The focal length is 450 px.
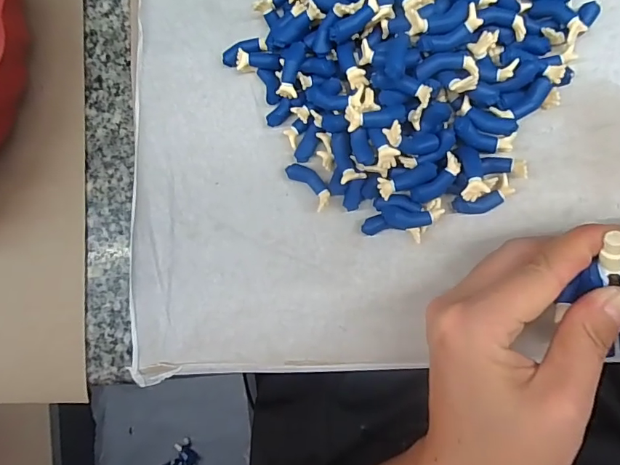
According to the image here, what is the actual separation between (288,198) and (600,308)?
145 mm

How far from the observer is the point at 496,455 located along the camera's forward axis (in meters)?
0.172

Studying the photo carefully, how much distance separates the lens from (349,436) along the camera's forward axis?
32.1 centimetres

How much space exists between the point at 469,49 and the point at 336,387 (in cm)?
23.4

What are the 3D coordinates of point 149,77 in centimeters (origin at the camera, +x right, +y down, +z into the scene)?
(-9.2, -8.9, 24.4)

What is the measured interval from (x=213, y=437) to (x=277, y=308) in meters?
0.874

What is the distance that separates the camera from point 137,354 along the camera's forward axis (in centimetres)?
24.9

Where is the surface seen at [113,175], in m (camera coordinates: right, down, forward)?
(-0.113, -0.034, 0.251)

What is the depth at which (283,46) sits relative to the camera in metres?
0.220

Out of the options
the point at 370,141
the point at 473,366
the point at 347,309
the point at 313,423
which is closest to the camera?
the point at 473,366

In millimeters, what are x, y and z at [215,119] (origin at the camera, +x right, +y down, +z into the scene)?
(-54, -64, 245)

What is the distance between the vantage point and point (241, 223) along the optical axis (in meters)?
0.246

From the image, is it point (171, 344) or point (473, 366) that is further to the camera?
point (171, 344)

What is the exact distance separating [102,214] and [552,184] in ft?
0.789

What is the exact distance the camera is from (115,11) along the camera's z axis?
0.818 ft

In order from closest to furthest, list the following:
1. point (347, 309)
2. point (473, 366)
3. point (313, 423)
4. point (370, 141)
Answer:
point (473, 366), point (370, 141), point (347, 309), point (313, 423)

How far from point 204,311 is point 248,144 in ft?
0.307

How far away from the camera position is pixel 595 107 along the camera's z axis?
220 millimetres

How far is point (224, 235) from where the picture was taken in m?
0.247

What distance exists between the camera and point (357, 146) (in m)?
0.214

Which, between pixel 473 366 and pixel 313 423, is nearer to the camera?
pixel 473 366

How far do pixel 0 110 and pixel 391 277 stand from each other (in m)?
0.216
